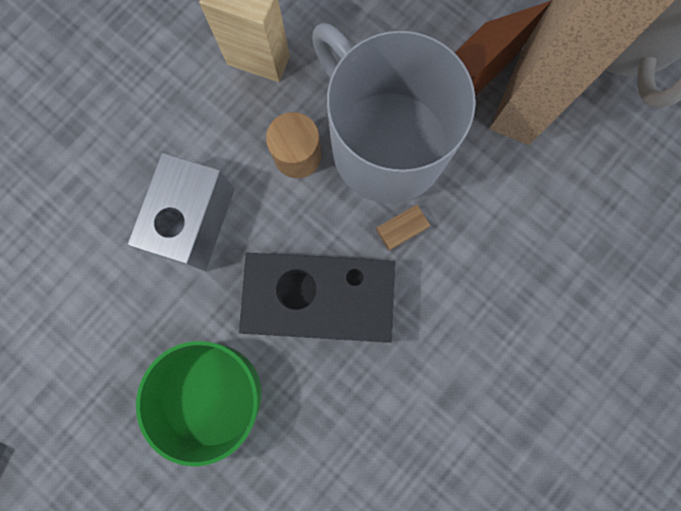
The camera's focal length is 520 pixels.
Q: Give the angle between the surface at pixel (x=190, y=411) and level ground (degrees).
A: 0 degrees.
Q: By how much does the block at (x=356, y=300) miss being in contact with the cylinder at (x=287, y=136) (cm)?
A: 5.7 centimeters.
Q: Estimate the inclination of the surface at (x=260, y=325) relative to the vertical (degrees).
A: 90 degrees.
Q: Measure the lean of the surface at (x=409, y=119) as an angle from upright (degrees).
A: 90 degrees.
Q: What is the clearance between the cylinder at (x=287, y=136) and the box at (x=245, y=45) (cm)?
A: 3.9 centimeters.
